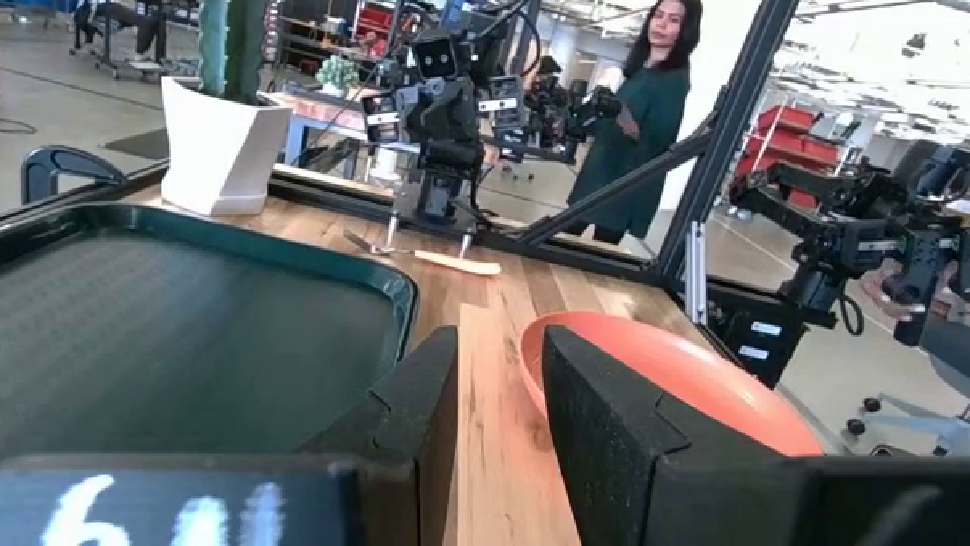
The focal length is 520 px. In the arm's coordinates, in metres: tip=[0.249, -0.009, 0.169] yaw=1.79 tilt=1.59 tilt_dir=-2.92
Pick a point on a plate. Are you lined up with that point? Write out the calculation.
Plate: pixel (697, 387)
Spot straight below the gripper: below the picture
Gap right in the picture ≈ 0.254 m
Gap up in the picture ≈ 0.318 m
Picture right, in the arm's axes = (cos(yaw), sin(yaw)) = (cos(1.79), sin(1.79)) = (-0.217, 0.976)
Picture up, in the arm's axes = (-sin(yaw), cos(yaw)) = (-0.976, -0.217)
Move = gap right × picture right + gap up × picture up = 0.254 × (-0.217, 0.976) + 0.318 × (-0.976, -0.217) = (-0.365, 0.179) m
New position = tip + move = (0.249, -0.009) + (-0.365, 0.179) = (-0.116, 0.170) m
Distance to move = √((-0.365)² + 0.179²) = 0.407 m
Lined up (within 0.02 m)? 0.407 ≥ 0.02, so no
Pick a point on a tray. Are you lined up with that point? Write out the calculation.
Tray: pixel (152, 329)
Spot straight below the gripper: below the picture
Gap right in the picture ≈ -0.209 m
Gap up in the picture ≈ 0.259 m
Picture right, in the arm's axes = (cos(yaw), sin(yaw)) = (cos(1.79), sin(1.79)) = (-0.217, 0.976)
Picture up, in the arm's axes = (-sin(yaw), cos(yaw)) = (-0.976, -0.217)
Move = gap right × picture right + gap up × picture up = -0.209 × (-0.217, 0.976) + 0.259 × (-0.976, -0.217) = (-0.207, -0.260) m
New position = tip + move = (0.249, -0.009) + (-0.207, -0.260) = (0.042, -0.269) m
Distance to move = √((-0.207)² + (-0.260)²) = 0.332 m
Lined up (within 0.02 m)? 0.332 ≥ 0.02, so no
